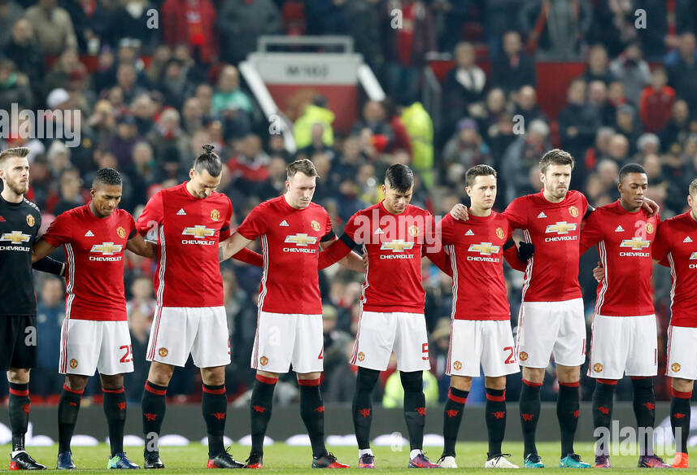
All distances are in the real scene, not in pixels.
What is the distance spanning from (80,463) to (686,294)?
562 cm

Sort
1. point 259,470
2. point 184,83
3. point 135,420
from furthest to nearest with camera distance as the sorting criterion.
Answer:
point 184,83 > point 135,420 > point 259,470

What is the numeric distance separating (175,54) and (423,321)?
32.6ft

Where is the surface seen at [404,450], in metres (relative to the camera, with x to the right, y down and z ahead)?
(0.63, 2.40, 14.74)

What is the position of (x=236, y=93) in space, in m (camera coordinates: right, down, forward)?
(-1.65, -2.11, 19.49)

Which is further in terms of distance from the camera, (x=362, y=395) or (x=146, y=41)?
(x=146, y=41)

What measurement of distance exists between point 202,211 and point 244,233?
1.29 ft

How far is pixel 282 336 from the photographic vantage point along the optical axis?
10.9 meters

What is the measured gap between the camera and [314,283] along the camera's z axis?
36.3 feet

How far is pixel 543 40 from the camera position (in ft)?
70.6

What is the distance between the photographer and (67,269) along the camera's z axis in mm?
11053

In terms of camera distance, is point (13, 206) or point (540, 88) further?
point (540, 88)

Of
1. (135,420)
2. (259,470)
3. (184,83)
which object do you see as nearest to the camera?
(259,470)

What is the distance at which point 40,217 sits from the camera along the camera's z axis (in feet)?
36.9

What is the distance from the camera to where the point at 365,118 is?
778 inches

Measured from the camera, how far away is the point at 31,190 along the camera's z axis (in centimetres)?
1745

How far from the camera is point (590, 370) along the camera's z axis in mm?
11512

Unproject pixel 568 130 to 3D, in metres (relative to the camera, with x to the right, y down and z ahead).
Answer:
(3.32, -1.61, 19.72)

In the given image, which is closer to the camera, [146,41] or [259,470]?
[259,470]

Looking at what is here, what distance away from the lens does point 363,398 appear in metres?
10.9

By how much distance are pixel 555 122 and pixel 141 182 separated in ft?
22.6

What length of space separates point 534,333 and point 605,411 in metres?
0.95

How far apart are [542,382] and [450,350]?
83cm
